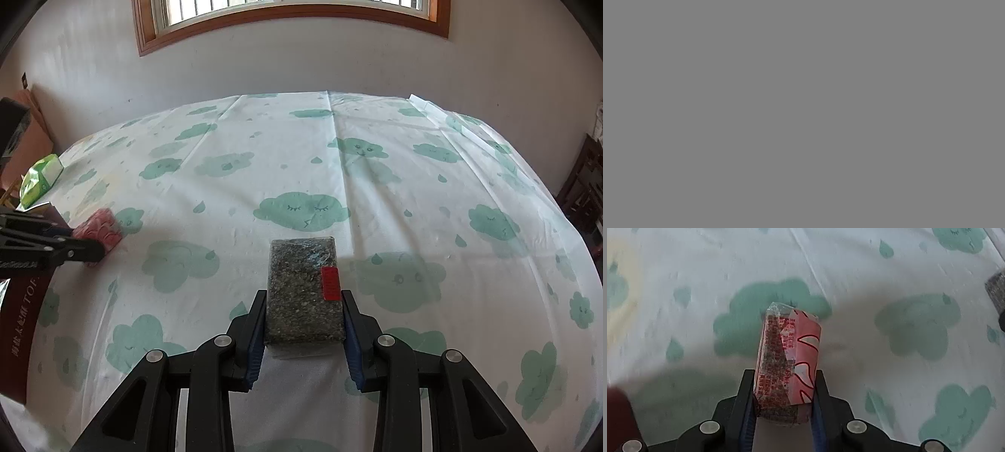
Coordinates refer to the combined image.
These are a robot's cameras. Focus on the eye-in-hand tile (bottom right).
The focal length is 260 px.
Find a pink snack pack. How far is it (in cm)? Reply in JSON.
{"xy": [788, 363], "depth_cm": 9.9}
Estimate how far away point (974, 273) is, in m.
0.166
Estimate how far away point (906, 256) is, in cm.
16.6
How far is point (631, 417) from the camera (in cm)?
11.6
